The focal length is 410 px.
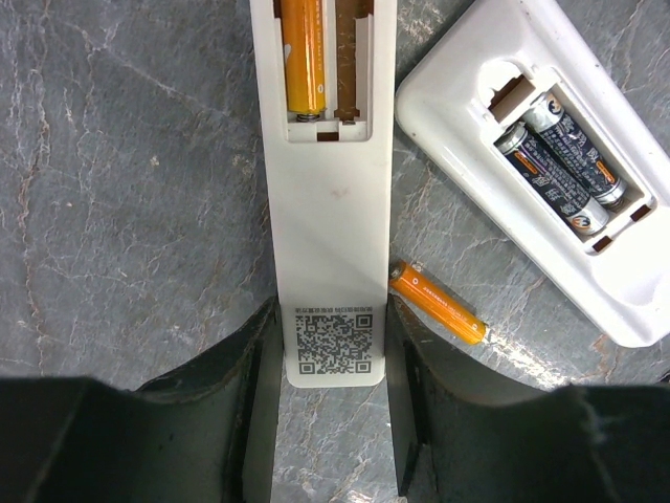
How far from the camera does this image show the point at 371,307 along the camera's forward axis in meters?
0.13

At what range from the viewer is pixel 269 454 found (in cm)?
10.7

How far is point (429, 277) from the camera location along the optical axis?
152 mm

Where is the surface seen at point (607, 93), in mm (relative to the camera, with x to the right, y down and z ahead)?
(74, -44, 113)

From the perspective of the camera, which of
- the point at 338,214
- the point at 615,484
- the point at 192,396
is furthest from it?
the point at 338,214

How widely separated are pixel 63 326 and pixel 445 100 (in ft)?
0.52

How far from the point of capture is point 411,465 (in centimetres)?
8.9

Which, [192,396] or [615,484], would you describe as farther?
[192,396]

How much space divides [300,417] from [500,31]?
0.524ft

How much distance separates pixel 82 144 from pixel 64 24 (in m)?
0.03

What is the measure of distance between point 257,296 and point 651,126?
14.6 cm

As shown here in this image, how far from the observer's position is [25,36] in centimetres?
11.5

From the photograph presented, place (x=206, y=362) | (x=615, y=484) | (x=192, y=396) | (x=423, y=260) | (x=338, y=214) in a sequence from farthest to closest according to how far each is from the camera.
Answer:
1. (x=423, y=260)
2. (x=338, y=214)
3. (x=206, y=362)
4. (x=192, y=396)
5. (x=615, y=484)

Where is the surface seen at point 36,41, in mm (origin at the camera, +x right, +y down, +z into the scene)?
(-87, -60, 116)

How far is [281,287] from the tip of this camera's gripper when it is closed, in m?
0.03

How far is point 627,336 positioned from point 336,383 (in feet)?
0.34

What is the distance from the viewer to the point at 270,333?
0.371ft

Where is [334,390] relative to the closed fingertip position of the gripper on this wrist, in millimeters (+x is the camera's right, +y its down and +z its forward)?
(-1, 39, 24)

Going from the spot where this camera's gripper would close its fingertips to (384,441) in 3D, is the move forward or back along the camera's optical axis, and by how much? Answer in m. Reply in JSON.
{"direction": "forward", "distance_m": 0.038}

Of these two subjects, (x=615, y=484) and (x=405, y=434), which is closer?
(x=615, y=484)

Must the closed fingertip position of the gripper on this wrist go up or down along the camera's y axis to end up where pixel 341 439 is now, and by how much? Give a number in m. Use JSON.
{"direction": "down", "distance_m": 0.065}

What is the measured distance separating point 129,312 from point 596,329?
0.604ft

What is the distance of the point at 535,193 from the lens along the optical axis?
121mm

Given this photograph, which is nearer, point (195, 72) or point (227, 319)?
point (195, 72)

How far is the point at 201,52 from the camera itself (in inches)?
4.66

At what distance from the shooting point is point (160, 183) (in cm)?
13.4

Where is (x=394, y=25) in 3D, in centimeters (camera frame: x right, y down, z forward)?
(1.3, -5.6, 10.1)
